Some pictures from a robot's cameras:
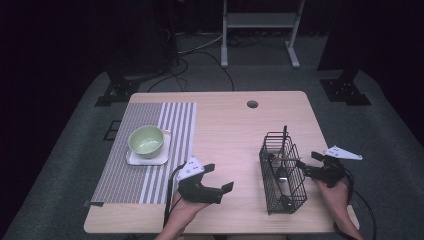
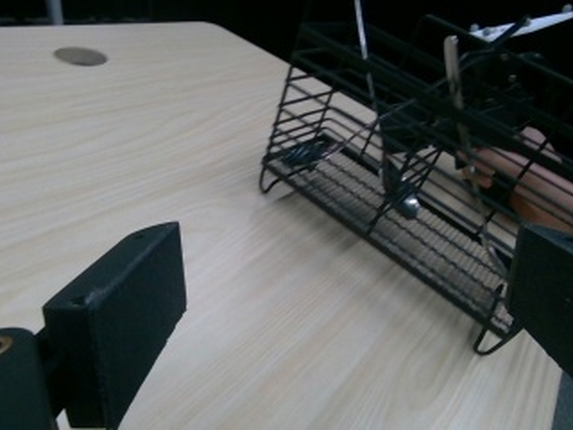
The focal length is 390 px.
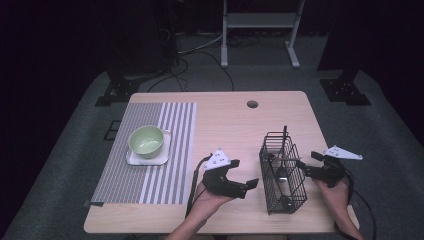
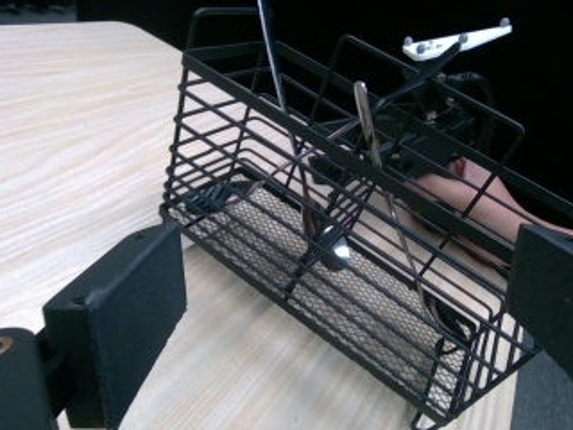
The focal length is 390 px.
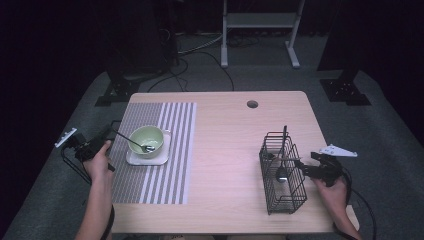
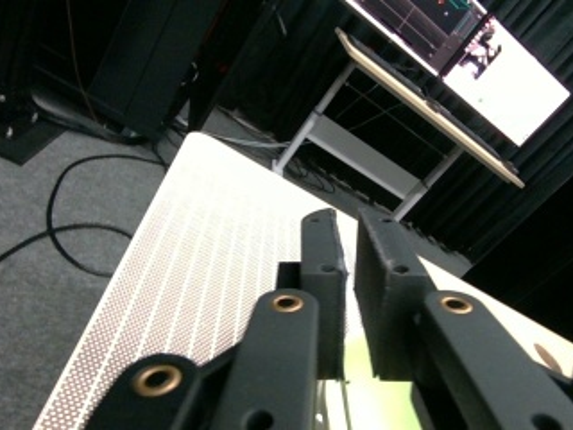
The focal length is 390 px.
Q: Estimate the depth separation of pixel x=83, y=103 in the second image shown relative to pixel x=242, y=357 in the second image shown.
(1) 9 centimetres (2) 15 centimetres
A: (2)
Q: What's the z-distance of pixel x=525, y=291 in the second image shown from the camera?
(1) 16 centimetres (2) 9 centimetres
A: (2)
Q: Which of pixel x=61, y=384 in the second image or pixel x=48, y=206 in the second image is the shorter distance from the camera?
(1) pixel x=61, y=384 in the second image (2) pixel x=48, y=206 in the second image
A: (1)
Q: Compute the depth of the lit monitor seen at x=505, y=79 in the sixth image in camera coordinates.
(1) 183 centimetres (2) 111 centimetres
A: (1)
